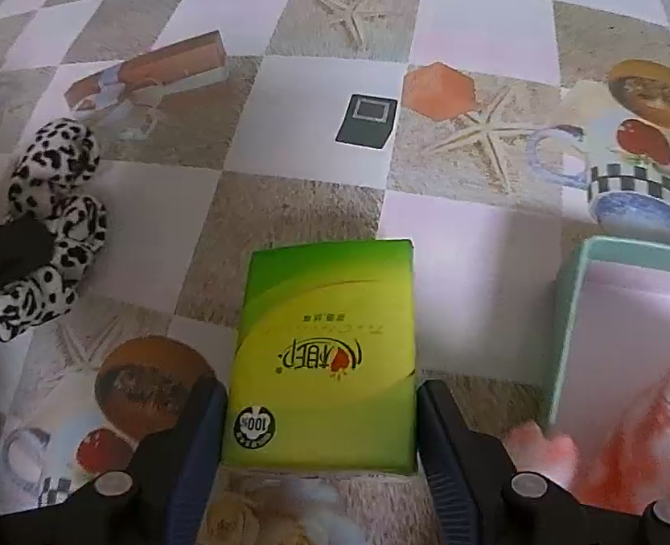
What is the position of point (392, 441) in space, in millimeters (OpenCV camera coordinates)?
(13, 39, 108)

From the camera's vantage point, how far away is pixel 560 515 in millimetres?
70

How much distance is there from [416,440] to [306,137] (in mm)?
131

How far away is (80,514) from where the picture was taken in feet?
0.22

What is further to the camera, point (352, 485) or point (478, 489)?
point (352, 485)

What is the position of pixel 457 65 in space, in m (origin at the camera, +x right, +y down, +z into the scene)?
(0.054, -0.090, 0.198)

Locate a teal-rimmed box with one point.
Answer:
(566, 318)

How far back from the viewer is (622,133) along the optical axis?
0.18 m

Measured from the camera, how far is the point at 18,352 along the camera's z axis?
0.18 m

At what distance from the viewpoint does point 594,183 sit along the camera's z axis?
0.559 ft

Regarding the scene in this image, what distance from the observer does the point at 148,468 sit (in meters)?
0.09

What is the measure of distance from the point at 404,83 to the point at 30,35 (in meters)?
0.26

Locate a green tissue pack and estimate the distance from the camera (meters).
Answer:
(326, 353), 0.118 meters

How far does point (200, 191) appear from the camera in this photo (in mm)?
194

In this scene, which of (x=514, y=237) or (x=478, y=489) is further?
(x=514, y=237)

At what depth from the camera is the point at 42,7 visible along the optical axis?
0.906ft

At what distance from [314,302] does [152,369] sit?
3.26 inches

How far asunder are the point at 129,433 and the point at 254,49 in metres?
0.18

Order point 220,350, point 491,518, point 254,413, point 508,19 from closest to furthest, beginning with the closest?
point 491,518 → point 254,413 → point 220,350 → point 508,19
